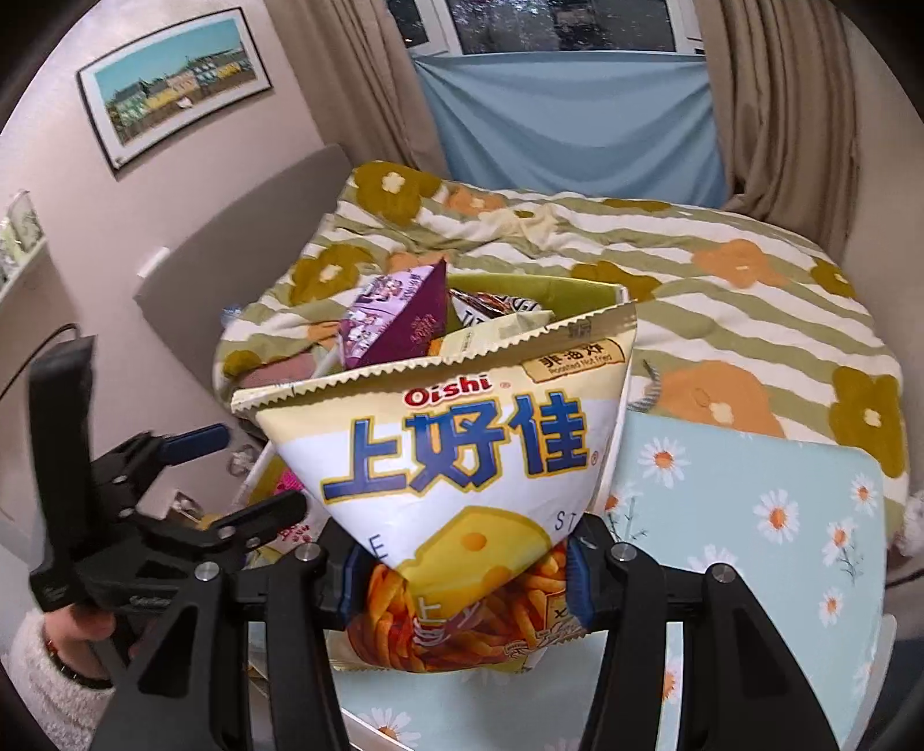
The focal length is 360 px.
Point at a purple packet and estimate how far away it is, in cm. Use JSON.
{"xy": [396, 316], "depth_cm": 26.6}
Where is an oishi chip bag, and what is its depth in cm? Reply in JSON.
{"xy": [463, 468], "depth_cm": 8.1}
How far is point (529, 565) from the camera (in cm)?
8.0
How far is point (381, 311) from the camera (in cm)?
28.1
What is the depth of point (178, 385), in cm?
93.7
